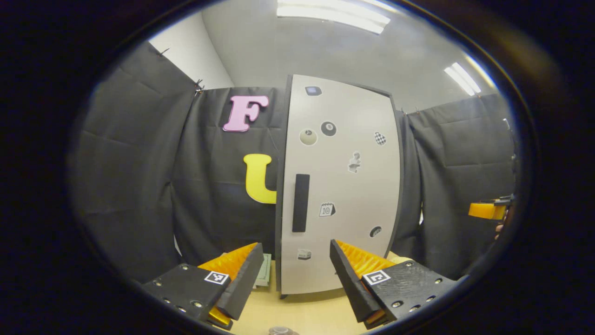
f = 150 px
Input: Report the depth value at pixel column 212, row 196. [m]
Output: roughly 0.791 m
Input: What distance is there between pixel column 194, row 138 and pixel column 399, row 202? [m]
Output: roughly 1.171 m
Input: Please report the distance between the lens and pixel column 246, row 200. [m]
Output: roughly 0.814 m
